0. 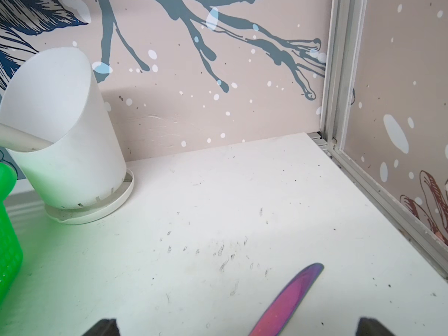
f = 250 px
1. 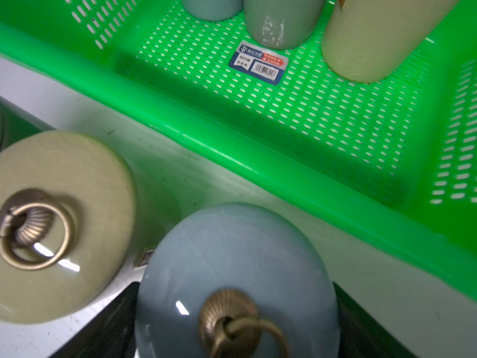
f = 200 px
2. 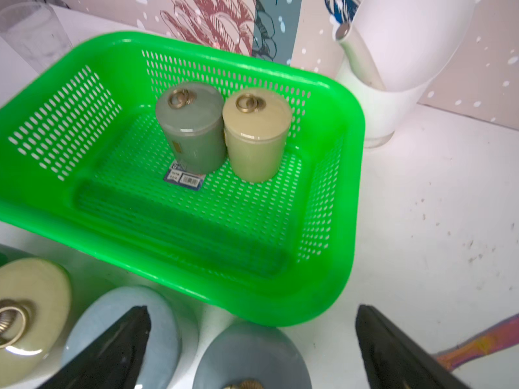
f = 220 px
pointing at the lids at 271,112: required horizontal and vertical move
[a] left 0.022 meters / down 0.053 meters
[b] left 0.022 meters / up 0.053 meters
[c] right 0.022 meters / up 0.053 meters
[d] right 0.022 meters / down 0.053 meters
c
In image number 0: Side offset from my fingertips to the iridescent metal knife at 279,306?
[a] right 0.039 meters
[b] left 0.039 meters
a
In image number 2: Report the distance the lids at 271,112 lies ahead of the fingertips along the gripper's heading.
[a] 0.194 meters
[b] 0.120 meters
a
